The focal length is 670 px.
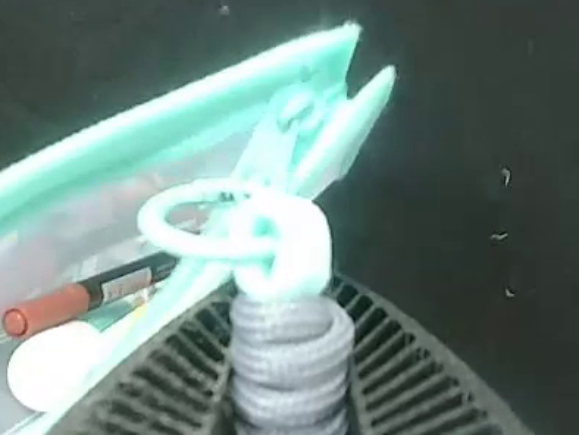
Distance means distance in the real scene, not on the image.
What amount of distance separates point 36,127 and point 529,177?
25.9 cm

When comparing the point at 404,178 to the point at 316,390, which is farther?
the point at 404,178

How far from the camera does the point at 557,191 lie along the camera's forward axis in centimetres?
36.0

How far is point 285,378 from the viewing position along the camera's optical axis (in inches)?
3.92

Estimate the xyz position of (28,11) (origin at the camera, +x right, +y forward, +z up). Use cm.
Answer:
(-13.3, 35.1, 10.6)

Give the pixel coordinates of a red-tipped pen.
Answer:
(81, 294)

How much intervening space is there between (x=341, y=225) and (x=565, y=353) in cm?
13.3

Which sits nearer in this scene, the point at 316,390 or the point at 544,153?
the point at 316,390

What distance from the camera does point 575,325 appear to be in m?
0.344

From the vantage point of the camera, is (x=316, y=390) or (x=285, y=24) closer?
(x=316, y=390)

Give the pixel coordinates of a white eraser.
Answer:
(50, 369)

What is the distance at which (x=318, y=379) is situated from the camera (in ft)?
0.331

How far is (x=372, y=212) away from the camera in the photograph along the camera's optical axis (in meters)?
0.346

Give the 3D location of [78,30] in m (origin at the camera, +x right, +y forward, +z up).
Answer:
(-0.108, 0.351, 0.097)

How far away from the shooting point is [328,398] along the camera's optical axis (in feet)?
0.331

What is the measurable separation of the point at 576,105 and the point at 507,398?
0.171 m

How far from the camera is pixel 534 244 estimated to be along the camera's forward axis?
351 millimetres

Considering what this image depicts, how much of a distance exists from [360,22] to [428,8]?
0.138ft

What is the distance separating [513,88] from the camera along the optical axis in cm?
37.1
